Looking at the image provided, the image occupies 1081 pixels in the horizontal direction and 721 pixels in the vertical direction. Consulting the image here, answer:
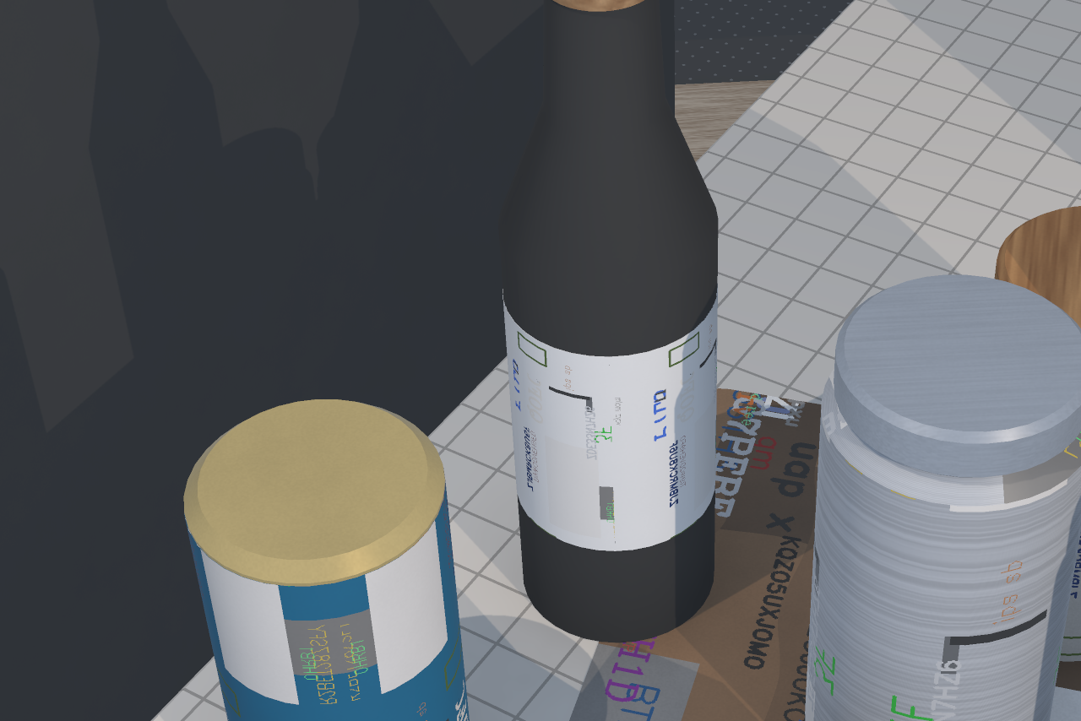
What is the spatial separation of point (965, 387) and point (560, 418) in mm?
128

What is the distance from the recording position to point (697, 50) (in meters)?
2.346

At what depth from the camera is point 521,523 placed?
2.196 feet

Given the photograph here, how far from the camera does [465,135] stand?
116.3cm

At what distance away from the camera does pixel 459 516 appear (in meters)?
0.716

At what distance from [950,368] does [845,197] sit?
304 mm

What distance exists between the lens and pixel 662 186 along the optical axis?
576 millimetres

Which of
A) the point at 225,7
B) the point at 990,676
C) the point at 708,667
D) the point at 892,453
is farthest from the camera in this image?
the point at 225,7

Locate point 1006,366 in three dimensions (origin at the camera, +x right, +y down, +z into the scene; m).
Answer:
(0.113, 0.002, 0.538)

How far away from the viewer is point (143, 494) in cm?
102.3

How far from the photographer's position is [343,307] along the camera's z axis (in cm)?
111.7

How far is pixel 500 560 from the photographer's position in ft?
2.299

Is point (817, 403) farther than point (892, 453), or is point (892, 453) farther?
point (817, 403)

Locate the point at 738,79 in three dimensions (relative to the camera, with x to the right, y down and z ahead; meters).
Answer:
(0.206, -0.291, 2.301)

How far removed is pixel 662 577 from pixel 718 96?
65.07 inches

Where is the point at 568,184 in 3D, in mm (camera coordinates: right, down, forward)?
(7, -46, 574)

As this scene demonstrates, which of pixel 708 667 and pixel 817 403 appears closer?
pixel 708 667

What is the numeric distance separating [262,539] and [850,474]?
0.145 meters

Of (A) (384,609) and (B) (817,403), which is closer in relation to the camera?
(A) (384,609)

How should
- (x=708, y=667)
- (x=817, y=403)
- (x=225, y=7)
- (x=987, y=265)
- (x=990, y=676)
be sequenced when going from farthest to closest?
(x=225, y=7) → (x=987, y=265) → (x=817, y=403) → (x=708, y=667) → (x=990, y=676)

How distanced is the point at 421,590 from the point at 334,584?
2.8cm

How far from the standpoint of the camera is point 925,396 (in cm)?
53.1

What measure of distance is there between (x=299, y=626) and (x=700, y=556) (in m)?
0.162
